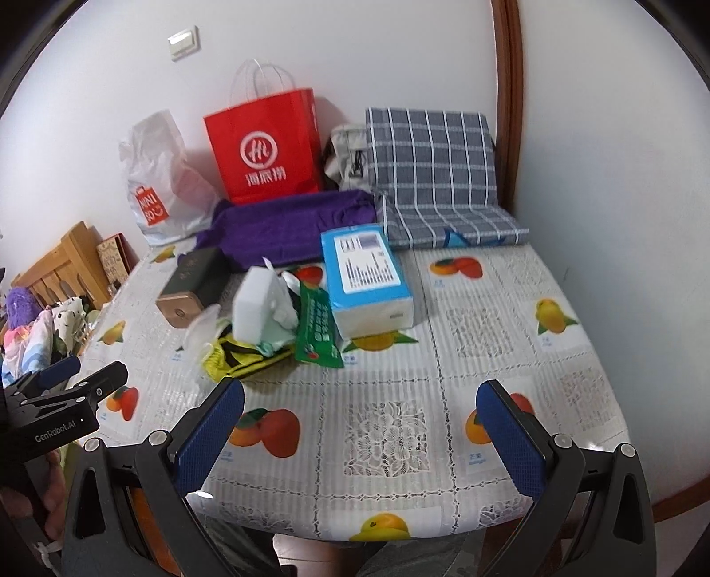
In this photo, does point (167, 264) lie less than 0.2 meters from the point the shot was taken from?
(a) Yes (b) No
Answer: b
In this photo, does point (243, 189) lie less than 1.2 meters from the point the shot was taken from?
(a) No (b) Yes
Answer: b
In this photo, does point (338, 349) lie less than 0.1 meters from the point the shot was taken from?
(a) Yes (b) No
Answer: b
In this photo, does point (433, 490) lie less than 0.13 meters from the point the shot was taken from?
(a) Yes (b) No
Answer: b
In this photo, does point (438, 130) lie less than 0.2 meters from the point the shot was taken from?
(a) Yes (b) No
Answer: b
In this photo, does point (225, 215) lie less than 0.8 meters from the point the shot was taken from?
(a) No (b) Yes
Answer: b
